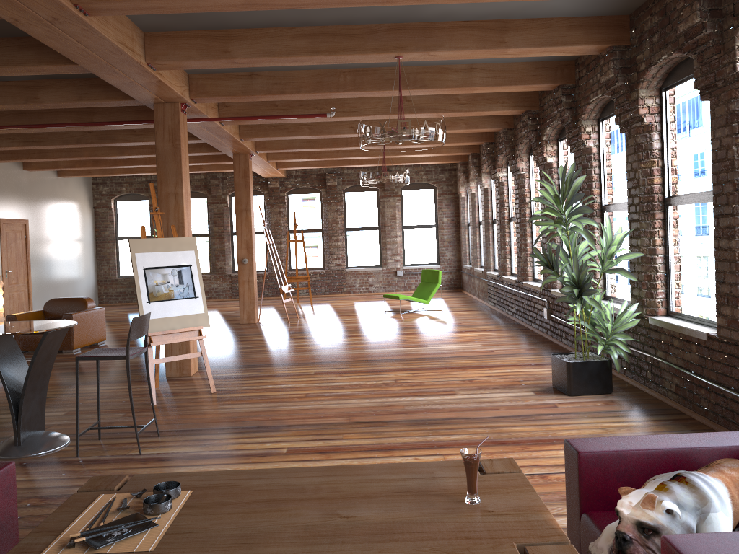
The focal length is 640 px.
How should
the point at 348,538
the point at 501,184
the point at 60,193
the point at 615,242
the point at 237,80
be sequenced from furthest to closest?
the point at 60,193 → the point at 501,184 → the point at 237,80 → the point at 615,242 → the point at 348,538

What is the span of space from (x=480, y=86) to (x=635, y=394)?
363 centimetres

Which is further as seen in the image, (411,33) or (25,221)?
(25,221)

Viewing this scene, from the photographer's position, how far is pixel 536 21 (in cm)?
572

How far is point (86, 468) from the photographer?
4.34 m

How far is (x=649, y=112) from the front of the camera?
5626 mm

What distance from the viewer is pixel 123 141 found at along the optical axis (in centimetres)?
1006

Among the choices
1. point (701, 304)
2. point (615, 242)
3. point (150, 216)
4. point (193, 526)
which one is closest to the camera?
point (193, 526)

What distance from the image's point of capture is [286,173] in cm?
1633

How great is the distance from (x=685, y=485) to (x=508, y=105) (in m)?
7.09

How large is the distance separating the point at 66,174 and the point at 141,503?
1374cm

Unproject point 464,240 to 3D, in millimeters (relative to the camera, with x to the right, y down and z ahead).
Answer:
(2377, -173, 16012)

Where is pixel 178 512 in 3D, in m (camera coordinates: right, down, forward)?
(-0.67, 0.93, 2.25)

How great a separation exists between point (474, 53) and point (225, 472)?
4.45 metres

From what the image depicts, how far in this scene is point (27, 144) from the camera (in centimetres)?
1004

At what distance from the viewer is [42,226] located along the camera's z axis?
1369 centimetres

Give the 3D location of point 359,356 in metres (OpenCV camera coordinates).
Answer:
(-0.12, 1.37, 7.99)

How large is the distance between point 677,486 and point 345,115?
23.3ft

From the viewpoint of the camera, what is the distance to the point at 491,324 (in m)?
10.3

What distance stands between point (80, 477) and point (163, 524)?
2.40 meters

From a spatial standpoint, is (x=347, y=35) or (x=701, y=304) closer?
(x=701, y=304)

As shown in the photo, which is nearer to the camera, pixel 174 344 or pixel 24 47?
pixel 24 47

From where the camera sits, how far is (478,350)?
8.11 meters
